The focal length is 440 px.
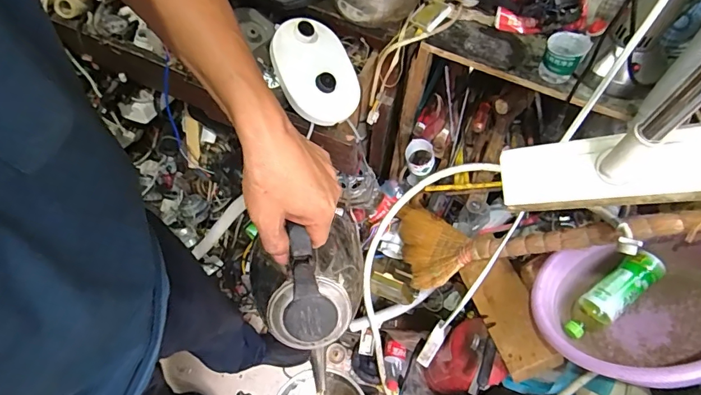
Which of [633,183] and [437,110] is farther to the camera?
[437,110]

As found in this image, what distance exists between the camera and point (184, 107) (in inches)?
49.62

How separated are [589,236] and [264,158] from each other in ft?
2.352

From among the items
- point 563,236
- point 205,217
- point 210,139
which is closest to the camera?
point 563,236

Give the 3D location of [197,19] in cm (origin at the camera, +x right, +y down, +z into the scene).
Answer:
(-12.7, -14.7, 36.4)

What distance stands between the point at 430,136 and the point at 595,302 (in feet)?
1.606

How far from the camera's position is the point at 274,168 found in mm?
364

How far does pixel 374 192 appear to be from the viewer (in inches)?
46.42

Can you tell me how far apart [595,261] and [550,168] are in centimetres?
51.1

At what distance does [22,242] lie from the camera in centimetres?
28.0

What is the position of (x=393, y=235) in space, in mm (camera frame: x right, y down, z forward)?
(115, 103, 1181)

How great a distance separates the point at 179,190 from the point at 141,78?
0.461 m

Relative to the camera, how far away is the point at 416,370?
128.8cm

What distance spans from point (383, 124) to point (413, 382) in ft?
2.471

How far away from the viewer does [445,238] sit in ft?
3.406

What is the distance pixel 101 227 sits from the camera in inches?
14.01

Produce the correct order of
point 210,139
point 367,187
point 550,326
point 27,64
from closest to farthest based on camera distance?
point 27,64 → point 550,326 → point 367,187 → point 210,139

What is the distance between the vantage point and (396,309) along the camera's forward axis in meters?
1.199

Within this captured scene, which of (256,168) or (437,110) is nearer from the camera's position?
(256,168)

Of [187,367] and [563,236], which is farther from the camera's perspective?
[187,367]

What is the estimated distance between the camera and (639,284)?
2.662 ft

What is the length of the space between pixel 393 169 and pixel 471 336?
0.470 meters

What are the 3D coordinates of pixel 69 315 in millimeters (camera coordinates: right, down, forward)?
(-207, 87, 325)
